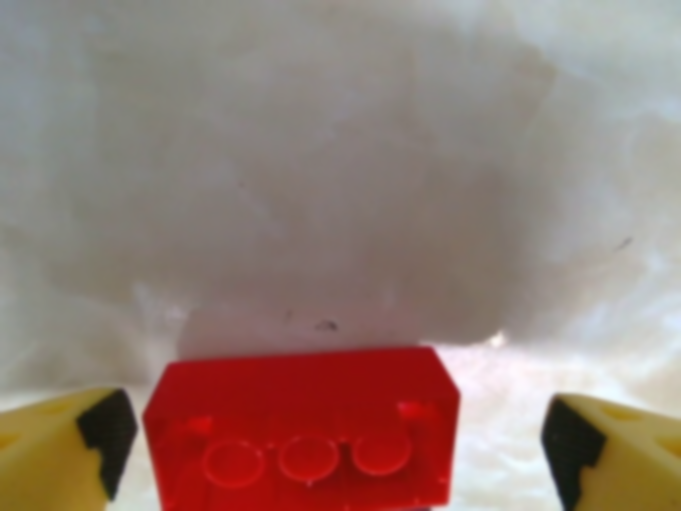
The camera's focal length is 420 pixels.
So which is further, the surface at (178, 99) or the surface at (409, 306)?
The more distant is the surface at (409, 306).
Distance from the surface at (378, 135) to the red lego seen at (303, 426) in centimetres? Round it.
approx 6 centimetres
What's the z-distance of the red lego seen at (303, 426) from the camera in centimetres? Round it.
9 centimetres.
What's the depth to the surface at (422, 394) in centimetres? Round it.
It's 9 centimetres away.
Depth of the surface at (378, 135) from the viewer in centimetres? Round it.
About 9 centimetres.
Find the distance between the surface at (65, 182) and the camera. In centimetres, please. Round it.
9 centimetres or so.
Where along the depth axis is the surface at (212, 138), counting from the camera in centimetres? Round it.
9 centimetres, roughly.
